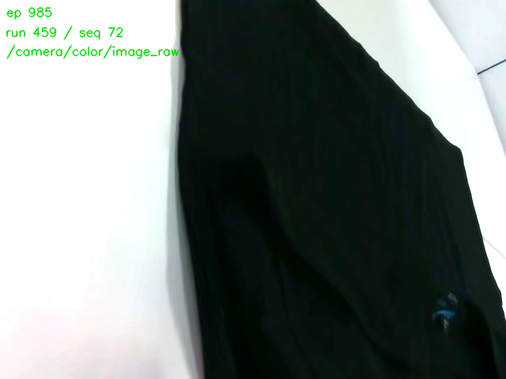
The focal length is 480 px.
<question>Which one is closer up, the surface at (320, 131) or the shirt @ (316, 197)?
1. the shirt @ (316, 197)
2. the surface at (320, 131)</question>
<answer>1</answer>
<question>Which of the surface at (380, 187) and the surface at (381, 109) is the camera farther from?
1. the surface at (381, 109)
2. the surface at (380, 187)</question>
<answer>1</answer>
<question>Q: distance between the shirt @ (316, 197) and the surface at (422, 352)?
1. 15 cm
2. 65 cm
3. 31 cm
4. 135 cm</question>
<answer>1</answer>
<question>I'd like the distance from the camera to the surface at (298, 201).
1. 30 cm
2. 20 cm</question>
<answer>1</answer>
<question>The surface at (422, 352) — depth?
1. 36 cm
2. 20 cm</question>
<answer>1</answer>
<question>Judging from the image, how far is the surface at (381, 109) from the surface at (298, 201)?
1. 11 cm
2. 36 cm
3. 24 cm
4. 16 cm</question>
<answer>3</answer>
